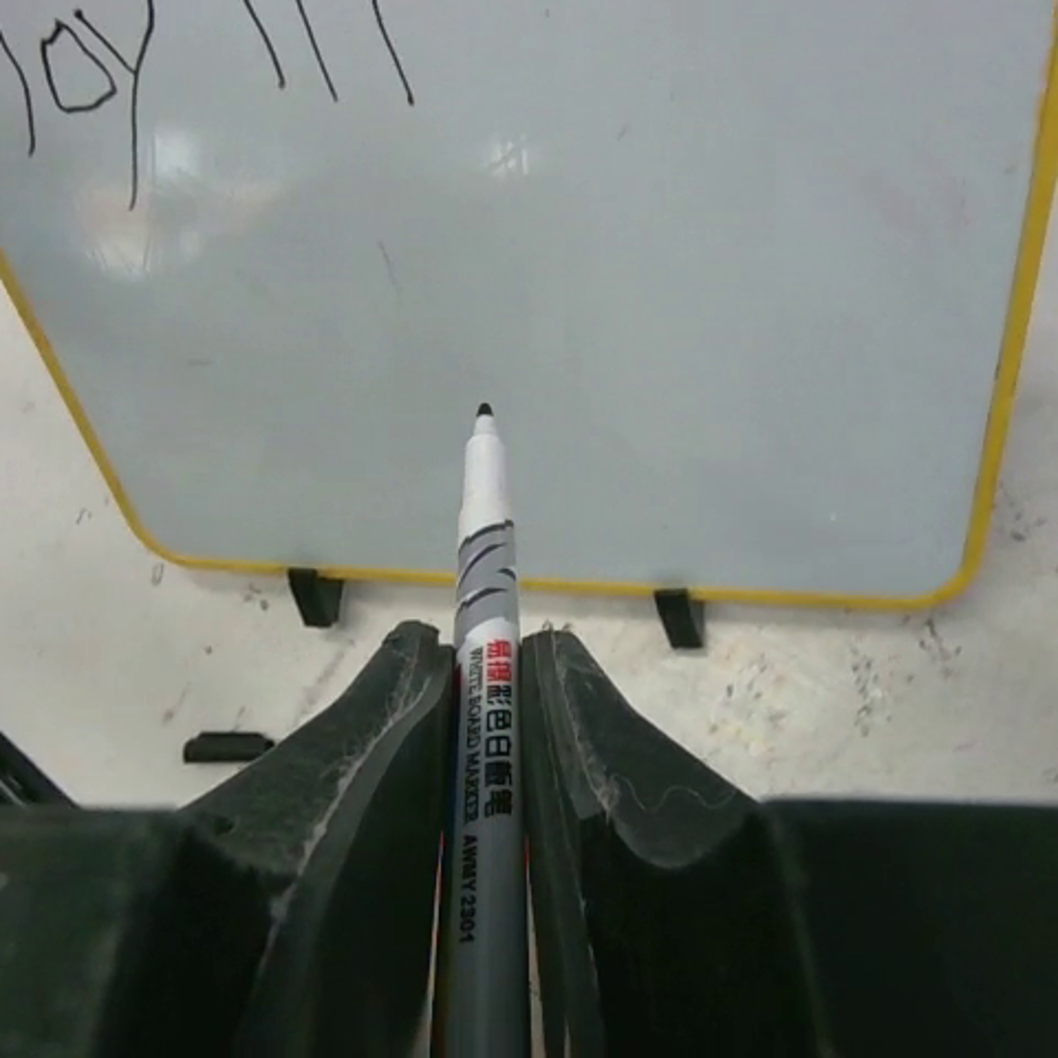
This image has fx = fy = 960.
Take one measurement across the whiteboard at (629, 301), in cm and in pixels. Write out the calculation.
Physical size ≈ 34.4 cm
Opposite edges: (16, 301), (1028, 301)
Size in pixels = 1028 − 16 = 1012 px
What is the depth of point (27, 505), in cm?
51.0
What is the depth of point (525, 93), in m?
0.266
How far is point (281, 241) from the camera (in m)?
0.315
